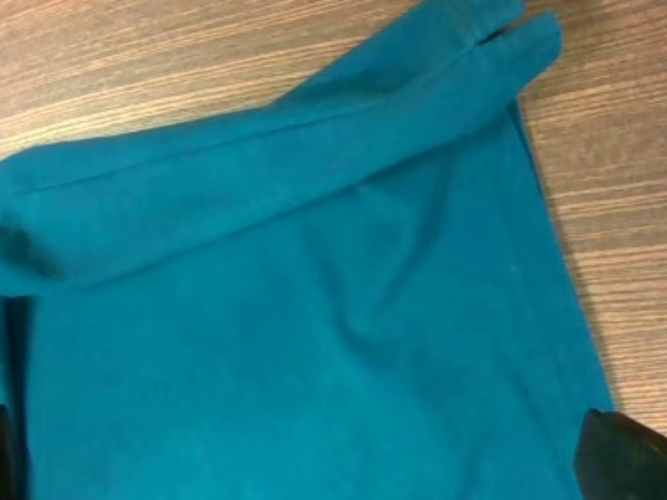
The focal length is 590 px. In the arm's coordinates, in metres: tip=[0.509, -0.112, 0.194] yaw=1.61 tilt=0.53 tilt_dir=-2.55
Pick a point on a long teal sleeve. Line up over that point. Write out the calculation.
Long teal sleeve: pixel (278, 152)
Spot straight below the gripper: (430, 301)
Error right in the picture ~ -0.078 m
Error up in the picture ~ 0.074 m
Picture right, in the arm's axes = (cos(yaw), sin(yaw)) = (cos(1.61), sin(1.61)) = (-0.039, 0.999)
Picture up, in the arm's axes = (-sin(yaw), cos(yaw)) = (-0.999, -0.039)
Move = error right * picture right + error up * picture up = -0.078 * (-0.039, 0.999) + 0.074 * (-0.999, -0.039) = (-0.071, -0.081) m
Target = tip + move = (0.509, -0.112) + (-0.071, -0.081) = (0.438, -0.193) m
Distance to move = sqrt((-0.071)**2 + (-0.081)**2) = 0.108 m
Already lined up (within 0.02 m)? 0.108 >= 0.02, so no
